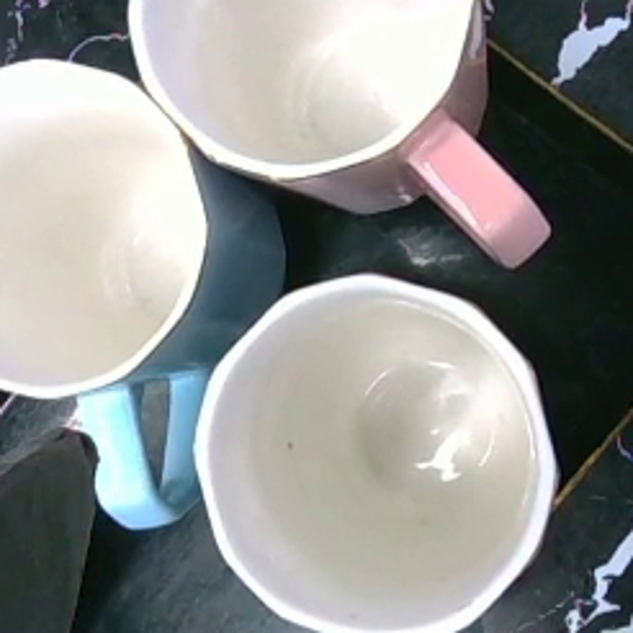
How far back from the lens is the blue cup at pixel (75, 256)? No need to be exact.
Answer:
The blue cup at pixel (75, 256) appears at a camera distance of 28 cm.
what length is the handle at pixel (459, 176)
No need to be exact.
Answer:
Lengthwise, the handle at pixel (459, 176) comes in at around 4 cm.
Camera-to-handle at pixel (459, 176) range? No need to be exact.
Answer:
The handle at pixel (459, 176) appears at a camera distance of 24 cm.
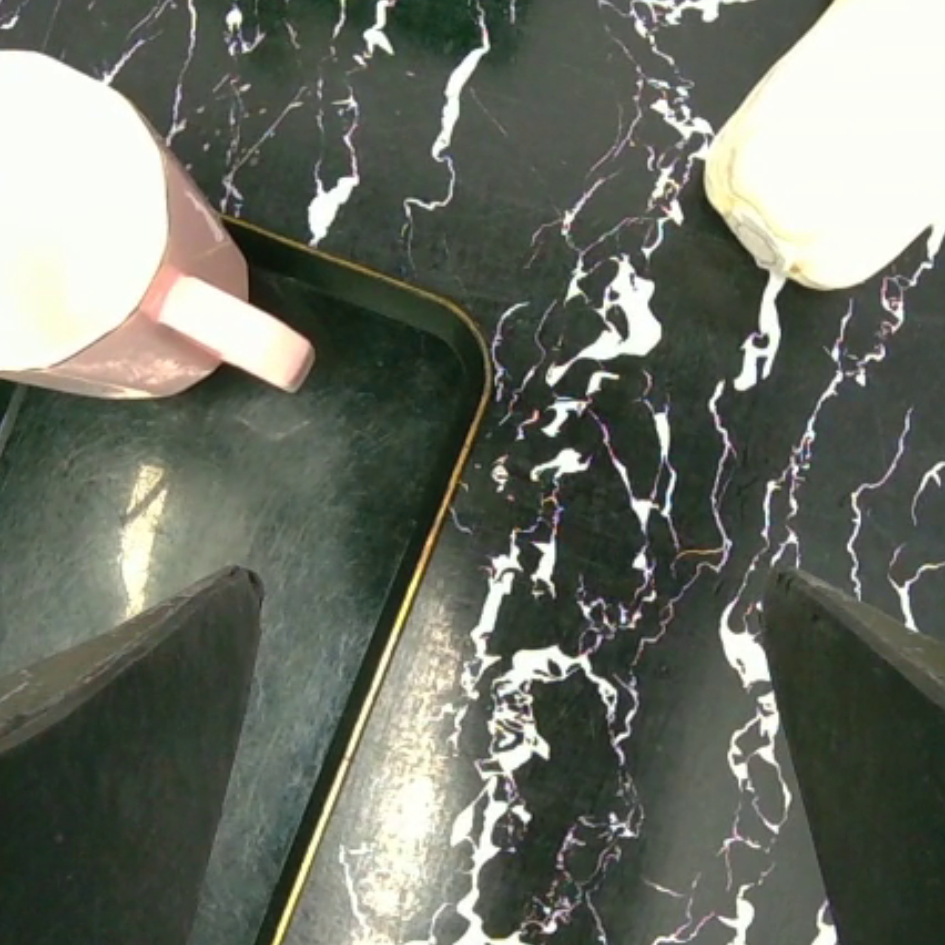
How far back from the lens is the handle? No need to be exact.
Answer:
The handle appears at a camera distance of 23 cm.
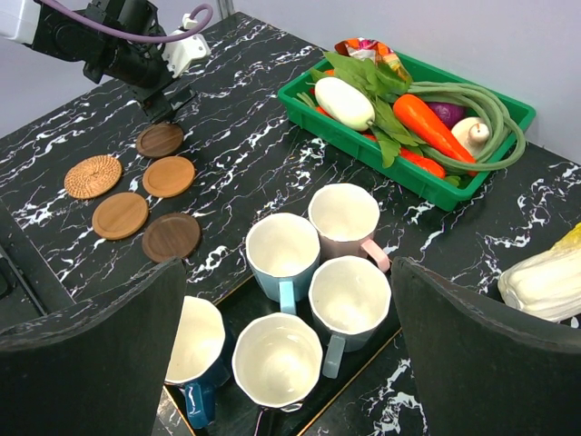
How far back from the lens is the dark wood coaster at pixel (174, 235)? No need to be exact.
Answer:
The dark wood coaster at pixel (174, 235) appears at a camera distance of 54 cm.
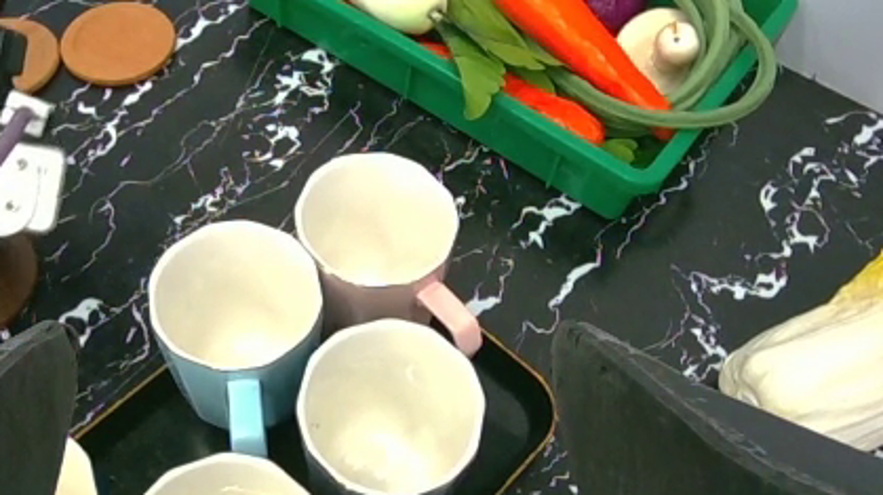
How far back from the lens is the light blue cup at pixel (237, 293)? No need to be exact.
Answer:
The light blue cup at pixel (237, 293) appears at a camera distance of 42 cm.
